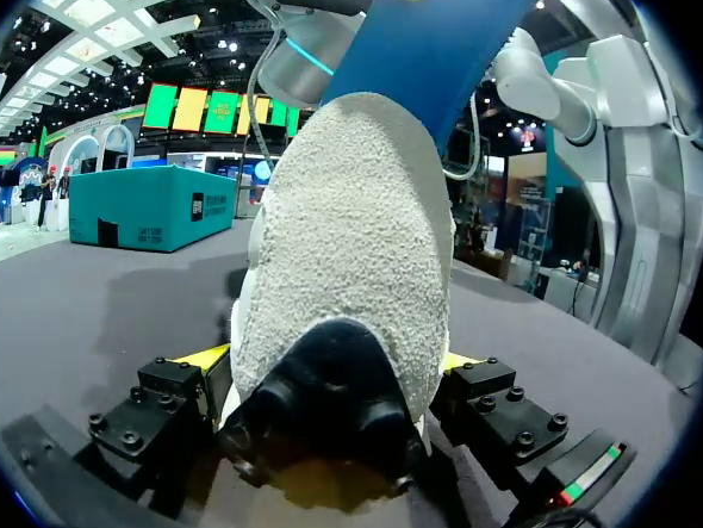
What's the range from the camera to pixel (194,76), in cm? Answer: The depth is 395.9 centimeters.
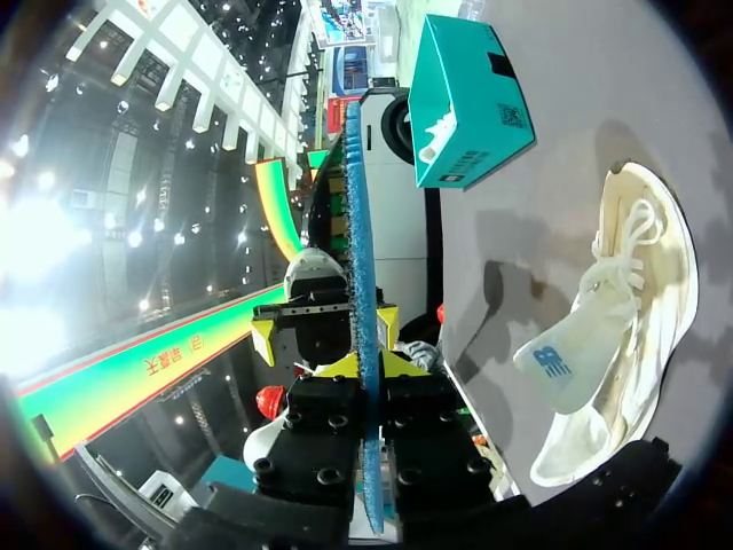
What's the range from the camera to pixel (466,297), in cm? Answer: The depth is 67.4 centimeters.
